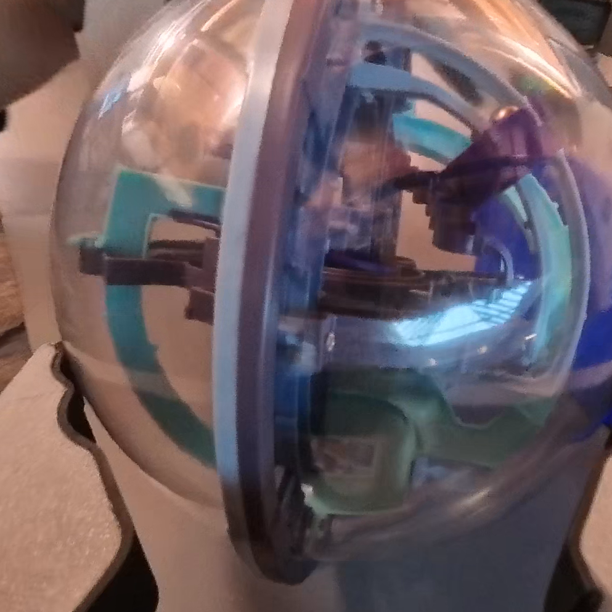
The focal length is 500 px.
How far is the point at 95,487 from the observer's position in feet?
0.263

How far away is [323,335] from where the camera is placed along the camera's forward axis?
0.079m

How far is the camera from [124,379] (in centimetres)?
9.6

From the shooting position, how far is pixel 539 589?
16.0 centimetres

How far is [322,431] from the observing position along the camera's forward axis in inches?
3.25

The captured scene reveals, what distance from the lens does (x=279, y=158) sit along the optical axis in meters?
0.072

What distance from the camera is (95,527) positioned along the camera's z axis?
7.2cm

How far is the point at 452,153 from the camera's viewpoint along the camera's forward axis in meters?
0.088

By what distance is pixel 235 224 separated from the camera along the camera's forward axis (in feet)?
0.234
